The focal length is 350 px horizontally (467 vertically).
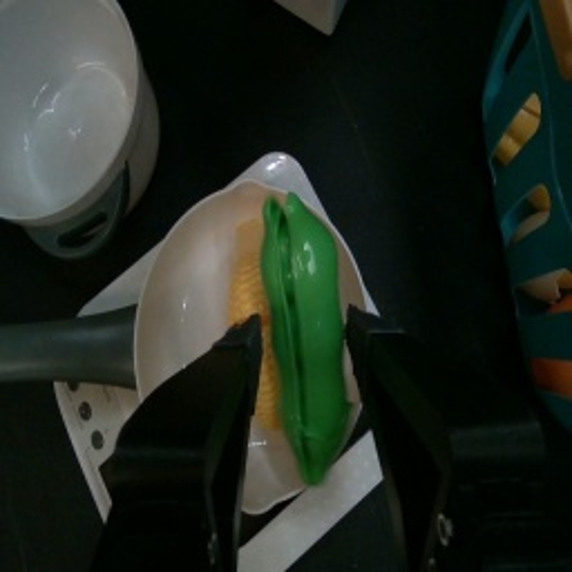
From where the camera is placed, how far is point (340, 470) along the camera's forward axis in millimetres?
201

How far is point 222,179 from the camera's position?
0.231m

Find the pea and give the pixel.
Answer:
[298, 293]

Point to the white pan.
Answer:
(179,302)

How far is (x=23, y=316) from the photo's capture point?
0.225 meters
